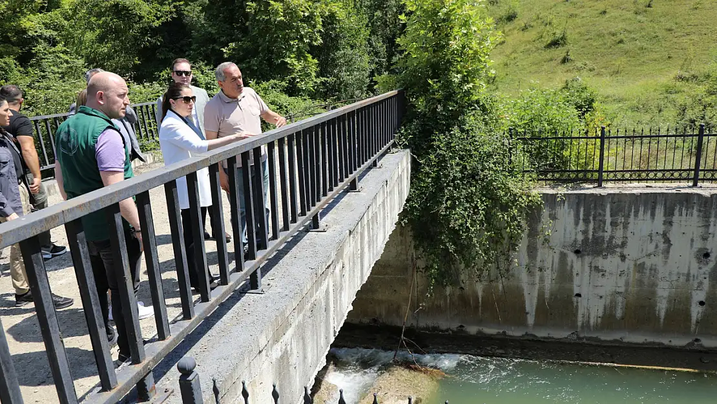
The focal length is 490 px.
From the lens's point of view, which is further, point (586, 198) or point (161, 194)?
point (586, 198)

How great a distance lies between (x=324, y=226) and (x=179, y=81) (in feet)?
5.71

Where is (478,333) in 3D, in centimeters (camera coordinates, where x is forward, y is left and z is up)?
(1028, -252, -276)

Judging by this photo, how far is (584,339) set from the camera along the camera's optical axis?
9.94m

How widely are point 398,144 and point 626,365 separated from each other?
19.9 feet

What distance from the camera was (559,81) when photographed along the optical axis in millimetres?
22797

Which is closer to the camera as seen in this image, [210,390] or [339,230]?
[210,390]

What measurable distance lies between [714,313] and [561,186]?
12.4ft

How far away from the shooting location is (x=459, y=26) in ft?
29.5

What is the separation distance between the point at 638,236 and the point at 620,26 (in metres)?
22.9

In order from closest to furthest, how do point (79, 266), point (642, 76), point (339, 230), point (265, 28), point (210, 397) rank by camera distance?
point (79, 266), point (210, 397), point (339, 230), point (265, 28), point (642, 76)

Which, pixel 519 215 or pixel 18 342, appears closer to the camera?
pixel 18 342

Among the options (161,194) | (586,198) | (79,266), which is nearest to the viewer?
(79,266)

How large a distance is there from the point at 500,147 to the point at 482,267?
2.40m

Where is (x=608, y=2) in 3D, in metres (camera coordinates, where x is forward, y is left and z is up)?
(30.31, -15.54, 12.35)

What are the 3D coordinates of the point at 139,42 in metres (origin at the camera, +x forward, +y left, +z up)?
(19.67, 8.81, 6.40)

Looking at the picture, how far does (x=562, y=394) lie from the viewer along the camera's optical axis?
8.66 metres

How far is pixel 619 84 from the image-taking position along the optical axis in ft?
72.8

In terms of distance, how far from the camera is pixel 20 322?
139 inches

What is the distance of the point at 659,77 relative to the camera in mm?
21875

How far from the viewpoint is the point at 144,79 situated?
65.7 ft

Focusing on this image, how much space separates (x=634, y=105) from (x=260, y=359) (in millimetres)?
19384

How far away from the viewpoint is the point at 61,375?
5.34 ft
